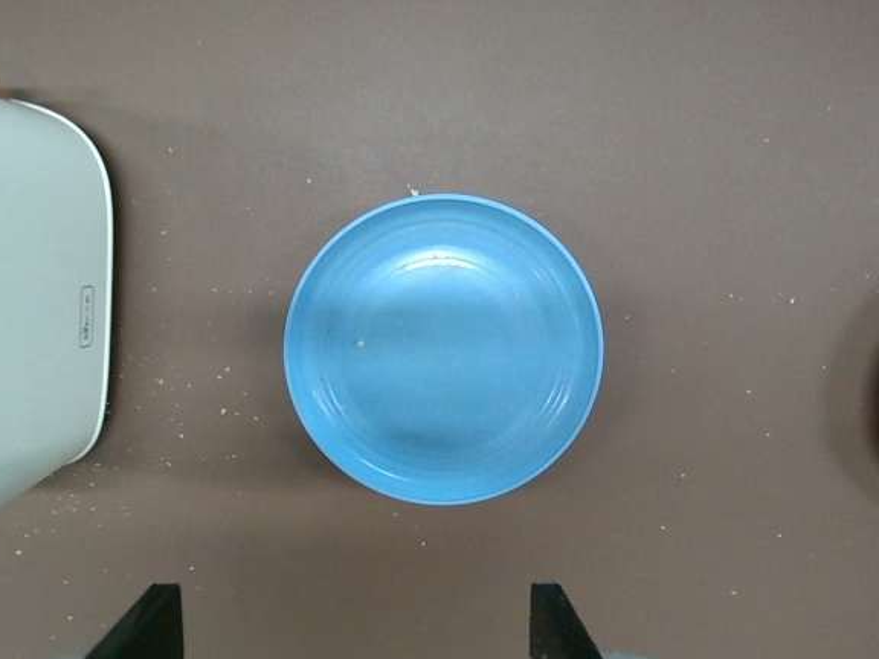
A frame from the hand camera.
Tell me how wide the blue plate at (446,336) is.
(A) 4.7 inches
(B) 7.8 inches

B

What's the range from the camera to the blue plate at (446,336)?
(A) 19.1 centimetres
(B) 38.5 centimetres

B

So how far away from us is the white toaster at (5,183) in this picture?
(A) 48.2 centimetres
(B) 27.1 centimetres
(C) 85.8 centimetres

B

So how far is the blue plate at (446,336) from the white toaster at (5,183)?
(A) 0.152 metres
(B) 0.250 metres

B

